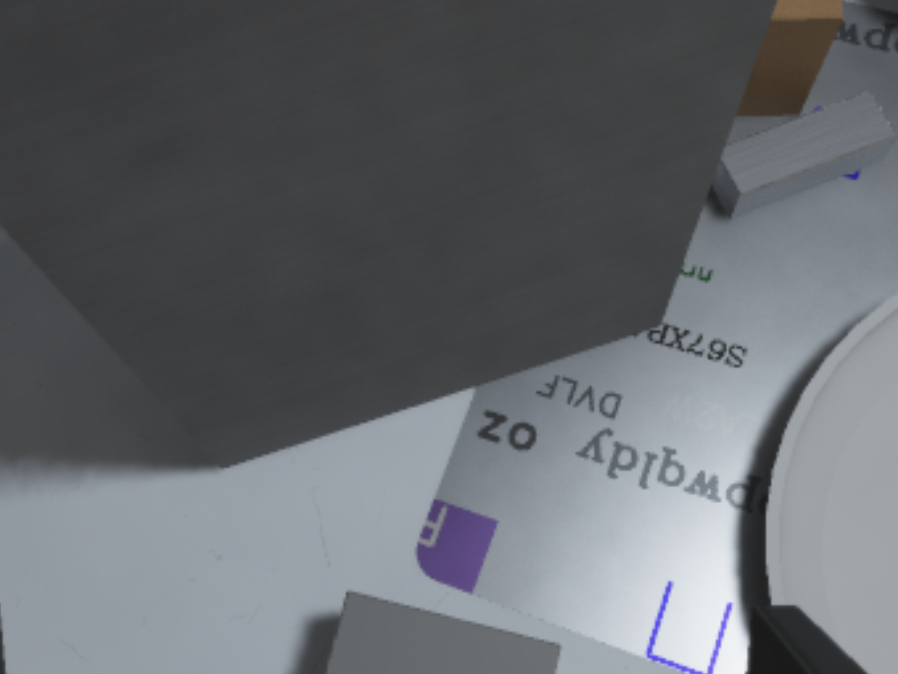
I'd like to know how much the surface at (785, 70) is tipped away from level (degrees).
90 deg.

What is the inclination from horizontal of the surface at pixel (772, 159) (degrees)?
0 deg.

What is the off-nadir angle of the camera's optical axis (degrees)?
23 deg.

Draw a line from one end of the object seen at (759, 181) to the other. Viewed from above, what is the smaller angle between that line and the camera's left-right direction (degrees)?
21 deg.

